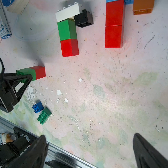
Given the gripper's current pointing direction, how far ahead of the fingertips is the brown brick at column 144, row 4 in cm? -> 14.7 centimetres
For the brown brick at column 144, row 4, give the up-or-down offset from the gripper's boresight in the wrist image. In cm, please. -> 11.5 centimetres up
The brown brick at column 144, row 4 is on the left or the right of the end effector? -> Right
